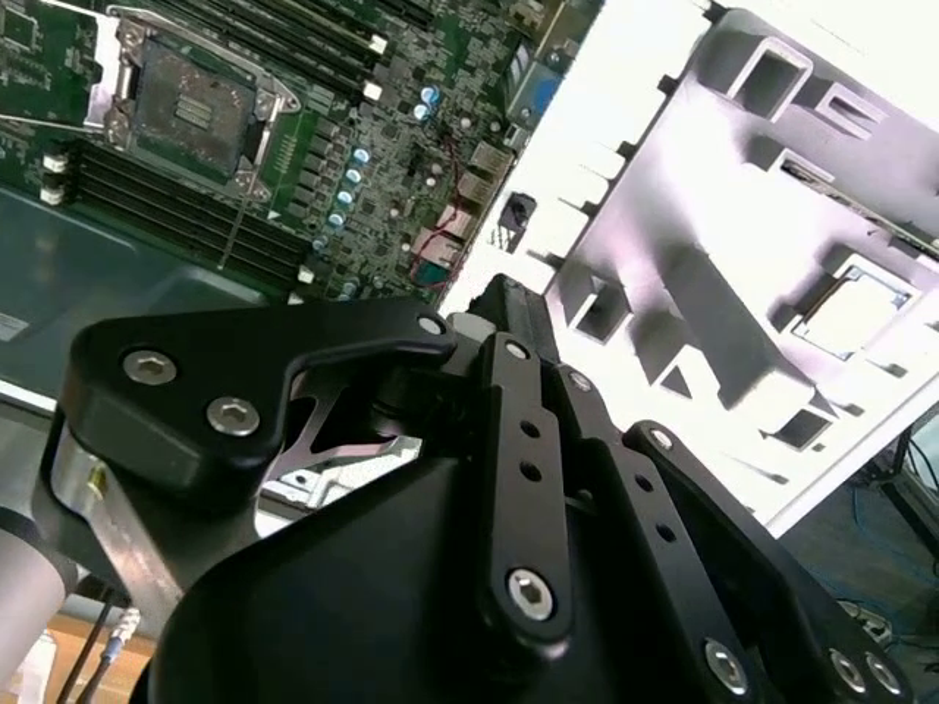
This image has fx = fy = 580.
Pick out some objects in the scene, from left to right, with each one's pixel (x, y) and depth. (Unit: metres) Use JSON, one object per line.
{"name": "green computer motherboard", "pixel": [283, 148], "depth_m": 0.323}
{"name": "small black connector", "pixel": [515, 217], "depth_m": 0.186}

